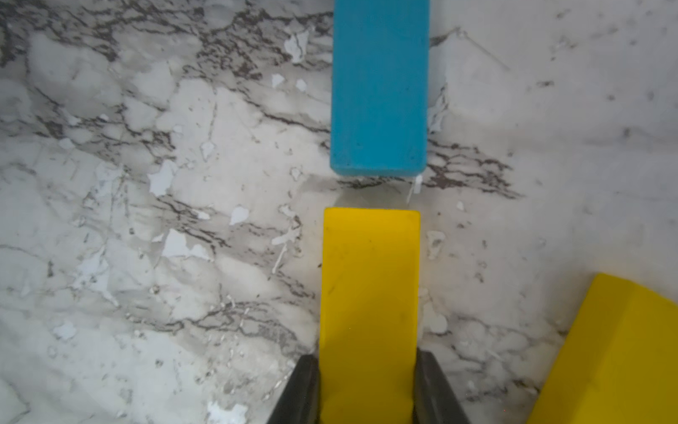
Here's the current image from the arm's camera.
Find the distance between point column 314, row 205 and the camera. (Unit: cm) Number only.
10.2
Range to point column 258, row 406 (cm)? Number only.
10.5
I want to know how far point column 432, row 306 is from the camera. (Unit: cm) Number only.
9.8
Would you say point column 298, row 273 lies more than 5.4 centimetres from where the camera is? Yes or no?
Yes
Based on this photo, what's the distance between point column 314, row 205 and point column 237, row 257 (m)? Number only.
0.033
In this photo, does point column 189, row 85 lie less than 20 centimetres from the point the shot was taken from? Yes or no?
Yes
